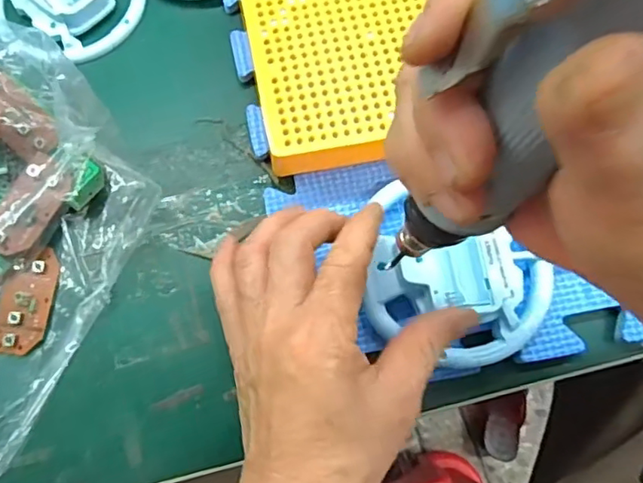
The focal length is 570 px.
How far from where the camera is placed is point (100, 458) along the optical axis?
0.289 m

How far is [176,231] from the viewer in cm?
32.4

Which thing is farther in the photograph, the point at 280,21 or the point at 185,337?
the point at 280,21

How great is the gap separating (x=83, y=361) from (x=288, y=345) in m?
0.136

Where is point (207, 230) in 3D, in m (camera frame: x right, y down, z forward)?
(-0.068, -0.007, 0.327)

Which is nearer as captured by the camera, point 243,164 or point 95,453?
point 95,453

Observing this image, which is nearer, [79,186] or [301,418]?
[301,418]

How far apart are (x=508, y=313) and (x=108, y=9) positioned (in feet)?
1.019

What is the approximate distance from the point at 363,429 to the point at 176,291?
13.3 centimetres

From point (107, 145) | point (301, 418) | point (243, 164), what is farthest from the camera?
point (243, 164)

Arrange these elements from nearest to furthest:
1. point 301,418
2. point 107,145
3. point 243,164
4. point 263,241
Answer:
point 301,418 → point 263,241 → point 107,145 → point 243,164

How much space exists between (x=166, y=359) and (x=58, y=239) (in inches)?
3.78

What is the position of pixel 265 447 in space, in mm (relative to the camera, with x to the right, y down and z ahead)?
(-25, 86, 240)

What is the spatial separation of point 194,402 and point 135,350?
4.3cm

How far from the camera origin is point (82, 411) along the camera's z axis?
0.295m

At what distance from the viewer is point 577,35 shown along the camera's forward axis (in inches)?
4.64

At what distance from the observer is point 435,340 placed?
0.843 feet

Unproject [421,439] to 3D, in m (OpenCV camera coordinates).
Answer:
(0.174, 0.358, 1.078)

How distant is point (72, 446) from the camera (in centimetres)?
29.1

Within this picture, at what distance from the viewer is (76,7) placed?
1.123 ft

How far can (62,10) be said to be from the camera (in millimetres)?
338

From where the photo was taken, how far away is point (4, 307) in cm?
29.8

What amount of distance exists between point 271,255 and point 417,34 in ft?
0.474
